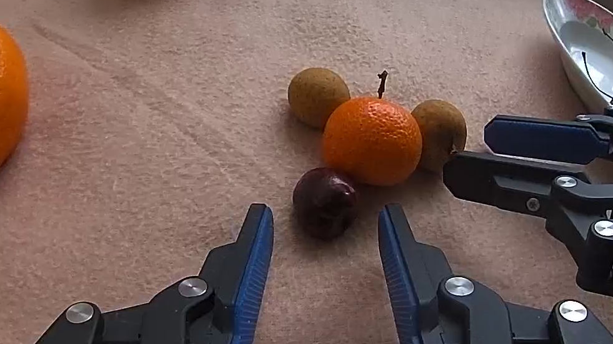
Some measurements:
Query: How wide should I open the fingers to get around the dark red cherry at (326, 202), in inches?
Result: 0.9
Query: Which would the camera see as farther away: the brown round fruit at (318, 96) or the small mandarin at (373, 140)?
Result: brown round fruit
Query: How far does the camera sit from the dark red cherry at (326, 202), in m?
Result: 0.125
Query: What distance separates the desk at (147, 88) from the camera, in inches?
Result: 6.1
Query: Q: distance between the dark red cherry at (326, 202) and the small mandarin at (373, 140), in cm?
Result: 2.7
